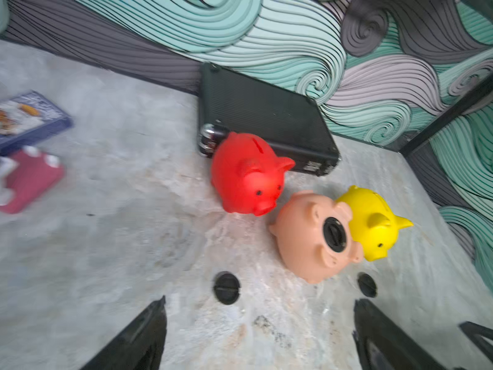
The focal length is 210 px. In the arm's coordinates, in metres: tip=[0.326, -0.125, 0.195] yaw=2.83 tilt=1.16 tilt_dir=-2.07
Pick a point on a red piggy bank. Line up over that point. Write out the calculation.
Red piggy bank: pixel (248, 170)
Spot straight below the gripper: (194, 338)
Error right in the picture: about 0.023 m
Error up in the picture: about 0.165 m
Picture right, in the arm's axes = (cos(yaw), sin(yaw)) = (cos(2.83), sin(2.83)) = (-0.952, 0.307)
Picture up, in the arm's axes = (-sin(yaw), cos(yaw)) = (-0.307, -0.952)
Move = error right * picture right + error up * picture up = 0.023 * (-0.952, 0.307) + 0.165 * (-0.307, -0.952) = (-0.073, -0.150) m
New position = tip + move = (0.326, -0.125) + (-0.073, -0.150) = (0.253, -0.275) m
Length of the move = sqrt((-0.073)^2 + (-0.150)^2) = 0.167 m
Lined up already (within 0.02 m)? 0.167 >= 0.02, so no
